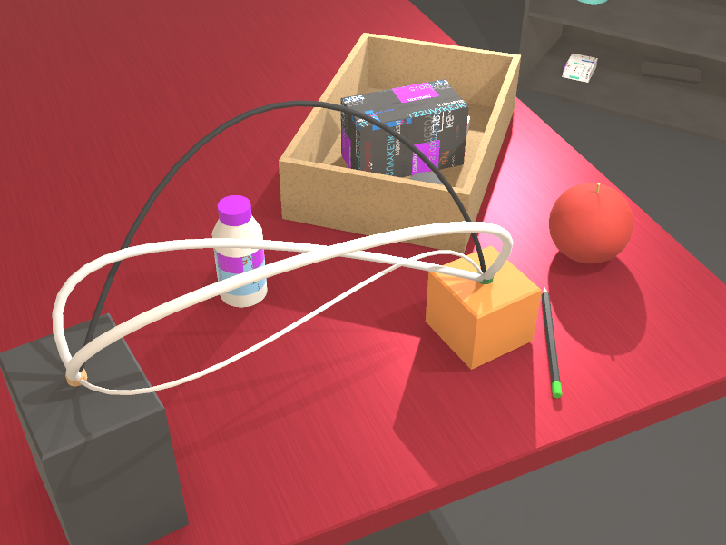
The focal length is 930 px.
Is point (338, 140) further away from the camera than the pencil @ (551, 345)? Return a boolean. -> true
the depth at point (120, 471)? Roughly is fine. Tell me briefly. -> Around 63 centimeters.
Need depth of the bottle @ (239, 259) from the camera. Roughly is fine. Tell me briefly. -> Close to 85 centimeters.
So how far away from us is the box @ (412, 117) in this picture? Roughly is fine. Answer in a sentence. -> The camera is 101 centimeters from the box @ (412, 117).
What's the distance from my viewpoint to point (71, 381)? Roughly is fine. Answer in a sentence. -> It's 63 centimeters away.
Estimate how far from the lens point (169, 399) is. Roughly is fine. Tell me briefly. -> 81 centimeters.
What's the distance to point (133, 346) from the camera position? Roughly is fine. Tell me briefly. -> Approximately 85 centimeters.
